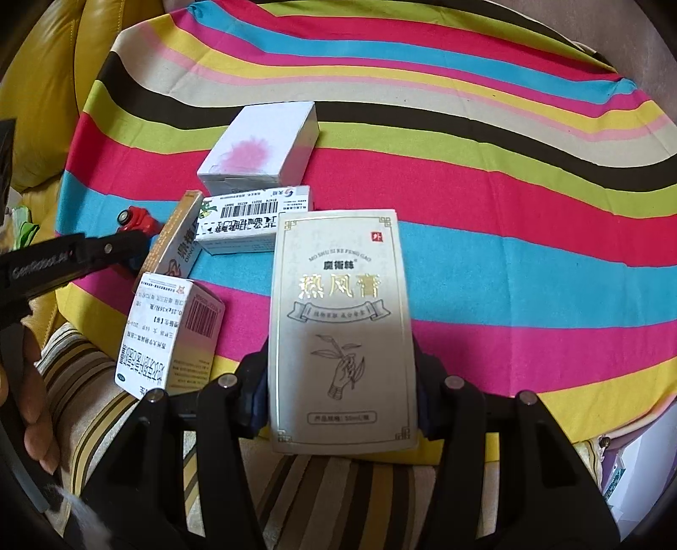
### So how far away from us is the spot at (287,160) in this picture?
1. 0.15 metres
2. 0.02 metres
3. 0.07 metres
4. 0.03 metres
1

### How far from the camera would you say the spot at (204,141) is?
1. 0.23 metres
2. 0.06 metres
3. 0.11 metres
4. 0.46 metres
1

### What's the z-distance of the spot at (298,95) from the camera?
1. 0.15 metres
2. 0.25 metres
2

